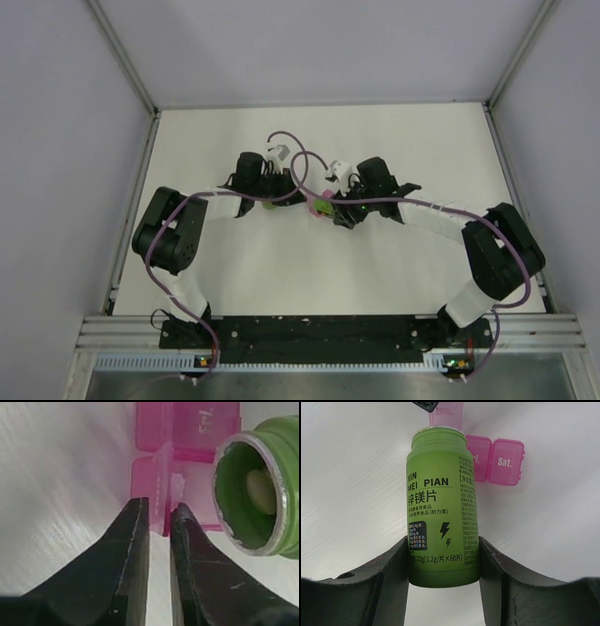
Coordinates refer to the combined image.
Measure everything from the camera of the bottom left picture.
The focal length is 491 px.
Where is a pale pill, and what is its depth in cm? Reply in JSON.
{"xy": [258, 488], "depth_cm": 16.8}
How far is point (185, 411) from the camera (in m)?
0.182
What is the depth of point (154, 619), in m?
0.200
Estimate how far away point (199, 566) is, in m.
0.094
